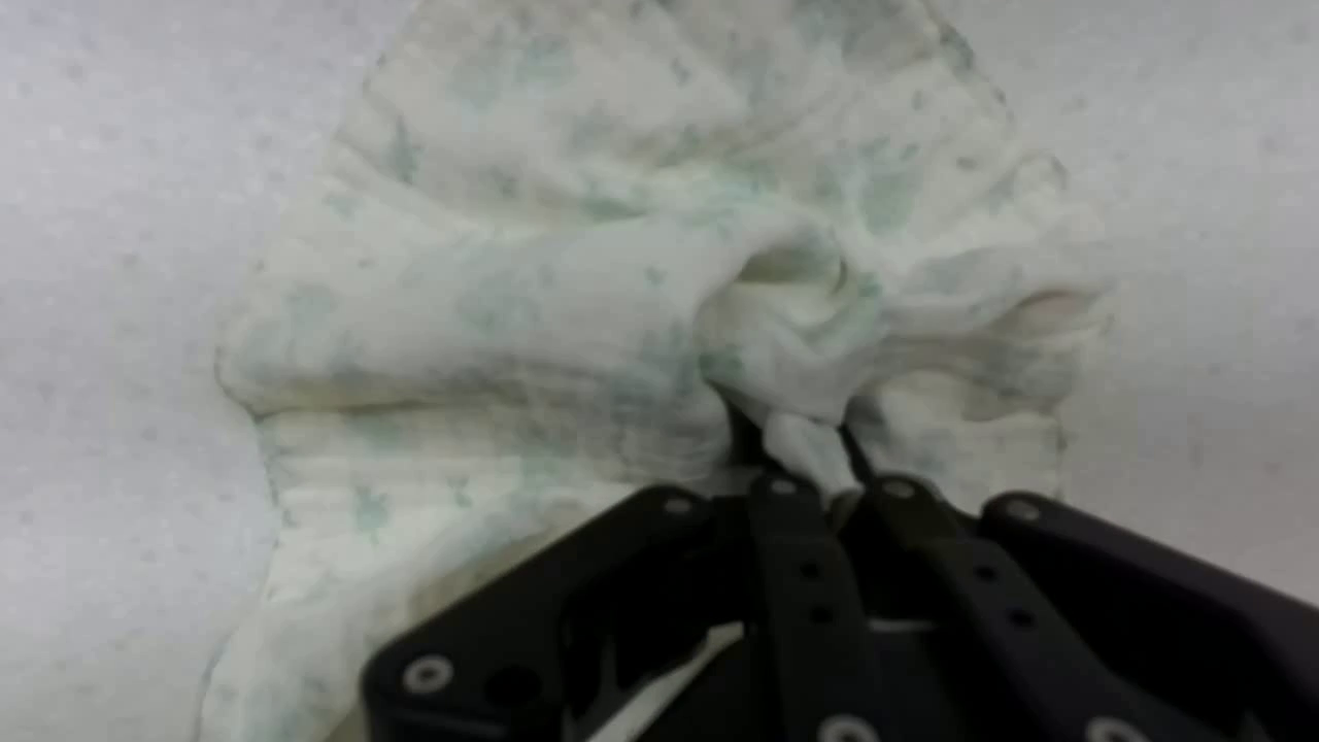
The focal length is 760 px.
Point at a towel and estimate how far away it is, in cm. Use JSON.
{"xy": [494, 299], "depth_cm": 14.2}
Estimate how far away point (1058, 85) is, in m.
0.153
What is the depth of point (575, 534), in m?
0.112
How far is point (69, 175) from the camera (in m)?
0.148
